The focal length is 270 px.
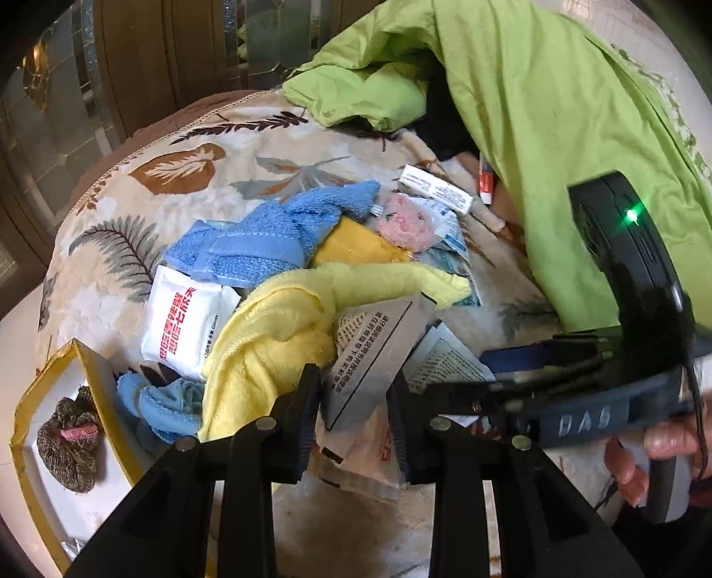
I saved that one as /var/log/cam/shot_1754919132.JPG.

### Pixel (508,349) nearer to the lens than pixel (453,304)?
yes

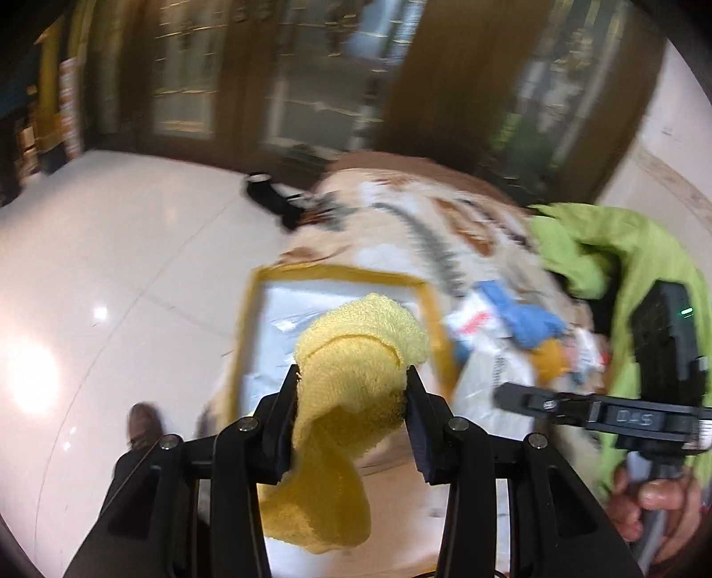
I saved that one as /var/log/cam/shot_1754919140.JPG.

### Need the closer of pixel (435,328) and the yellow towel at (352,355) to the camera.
yellow towel at (352,355)

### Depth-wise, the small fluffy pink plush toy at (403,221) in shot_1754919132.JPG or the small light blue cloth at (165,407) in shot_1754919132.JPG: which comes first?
small light blue cloth

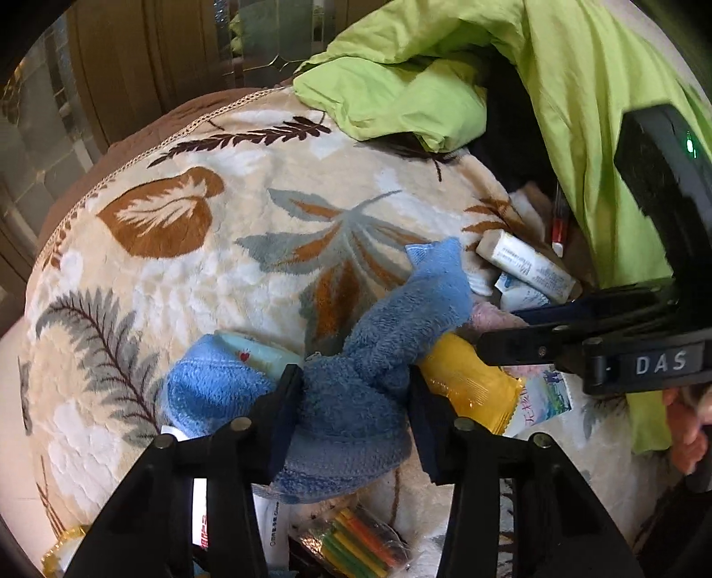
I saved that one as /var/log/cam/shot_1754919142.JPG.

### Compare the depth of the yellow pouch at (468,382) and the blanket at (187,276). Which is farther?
blanket

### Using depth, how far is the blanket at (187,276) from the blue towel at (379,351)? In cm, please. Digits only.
14.3

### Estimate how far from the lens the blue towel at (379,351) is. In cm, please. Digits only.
11.4

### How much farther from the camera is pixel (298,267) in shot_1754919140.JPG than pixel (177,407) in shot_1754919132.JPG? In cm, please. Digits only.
14.1

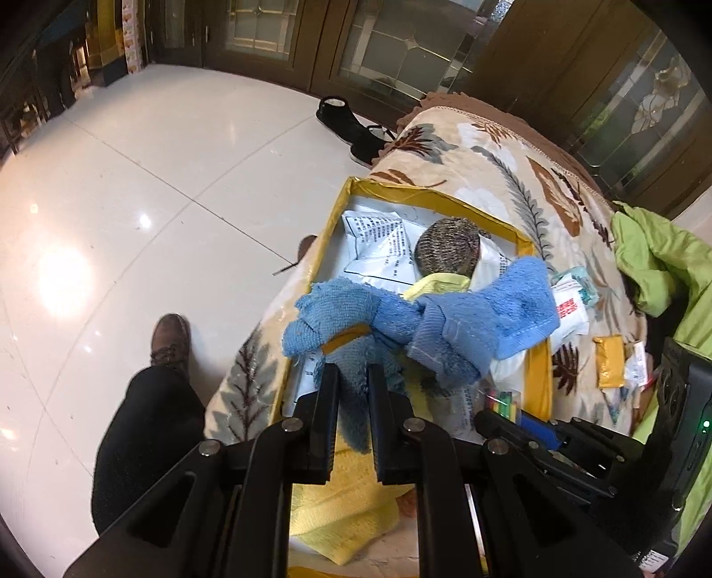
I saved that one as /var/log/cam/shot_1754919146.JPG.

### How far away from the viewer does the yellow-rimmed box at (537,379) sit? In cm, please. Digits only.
17.7

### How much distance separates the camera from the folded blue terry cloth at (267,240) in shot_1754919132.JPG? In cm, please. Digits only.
15.2

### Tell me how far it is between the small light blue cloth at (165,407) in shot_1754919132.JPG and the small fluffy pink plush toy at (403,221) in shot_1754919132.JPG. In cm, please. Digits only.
20.5

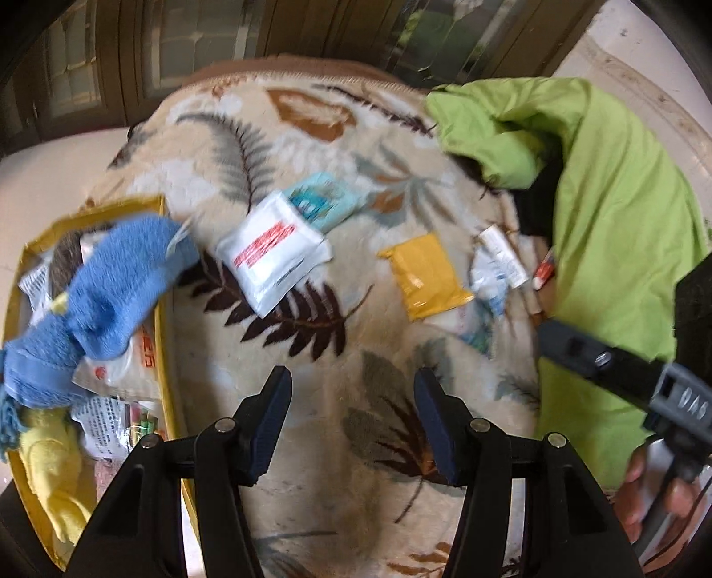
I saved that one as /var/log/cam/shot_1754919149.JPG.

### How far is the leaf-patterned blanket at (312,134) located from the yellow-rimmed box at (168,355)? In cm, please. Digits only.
29.1

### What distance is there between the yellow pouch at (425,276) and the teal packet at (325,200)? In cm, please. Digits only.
11.0

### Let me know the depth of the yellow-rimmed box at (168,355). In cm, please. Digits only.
13.4

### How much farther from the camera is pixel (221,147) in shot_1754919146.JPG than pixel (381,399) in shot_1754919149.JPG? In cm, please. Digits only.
57.2

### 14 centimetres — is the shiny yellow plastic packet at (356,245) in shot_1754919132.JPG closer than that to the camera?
no

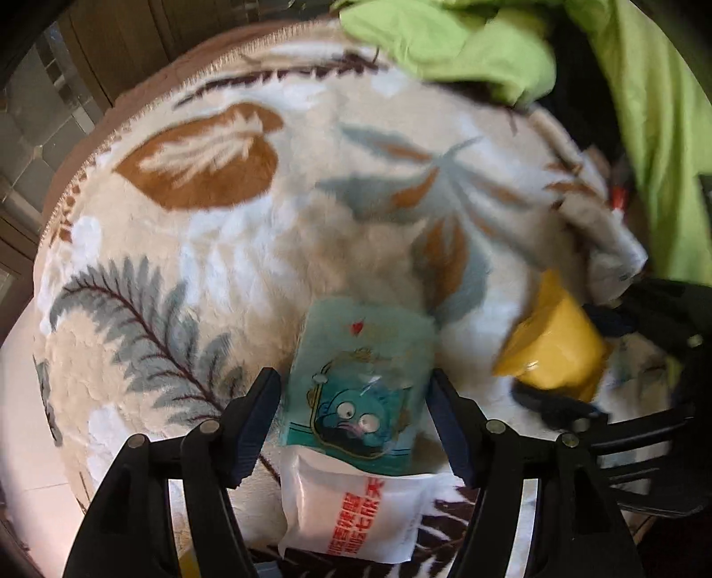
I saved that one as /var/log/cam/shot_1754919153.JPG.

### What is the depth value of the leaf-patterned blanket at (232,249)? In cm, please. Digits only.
13.7

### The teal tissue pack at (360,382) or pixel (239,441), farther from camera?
teal tissue pack at (360,382)

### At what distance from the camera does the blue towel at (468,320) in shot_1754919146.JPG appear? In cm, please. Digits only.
14.3

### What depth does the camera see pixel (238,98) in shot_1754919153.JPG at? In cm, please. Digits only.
17.7

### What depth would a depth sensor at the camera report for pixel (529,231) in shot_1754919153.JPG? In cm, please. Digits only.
15.9

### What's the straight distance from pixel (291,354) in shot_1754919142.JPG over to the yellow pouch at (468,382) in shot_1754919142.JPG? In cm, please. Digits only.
9.1

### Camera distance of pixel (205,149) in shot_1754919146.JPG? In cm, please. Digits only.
75.8

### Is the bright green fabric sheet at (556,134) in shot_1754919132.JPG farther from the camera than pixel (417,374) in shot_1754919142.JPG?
yes

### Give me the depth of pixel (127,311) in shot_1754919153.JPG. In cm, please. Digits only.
12.4

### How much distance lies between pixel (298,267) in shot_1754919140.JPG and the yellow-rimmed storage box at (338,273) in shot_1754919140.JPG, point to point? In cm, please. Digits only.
4.0

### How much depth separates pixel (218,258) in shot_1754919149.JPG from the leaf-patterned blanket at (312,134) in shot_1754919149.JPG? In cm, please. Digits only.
8.7

